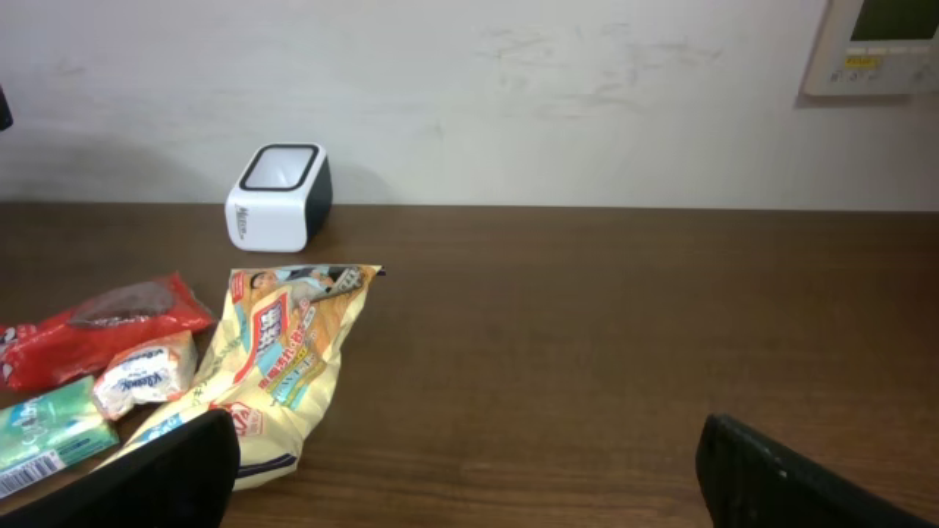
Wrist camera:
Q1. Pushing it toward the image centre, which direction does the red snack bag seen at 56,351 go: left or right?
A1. right

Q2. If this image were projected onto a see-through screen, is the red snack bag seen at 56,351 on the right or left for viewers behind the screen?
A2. right

